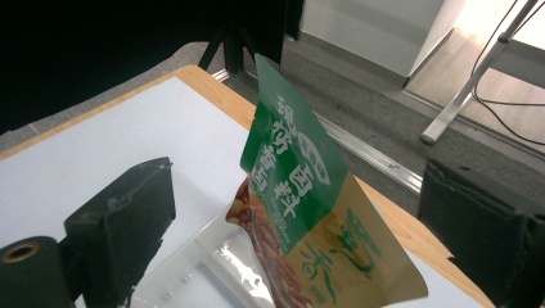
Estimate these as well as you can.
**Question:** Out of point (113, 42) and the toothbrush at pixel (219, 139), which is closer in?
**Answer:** not visible

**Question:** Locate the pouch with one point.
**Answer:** (302, 193)

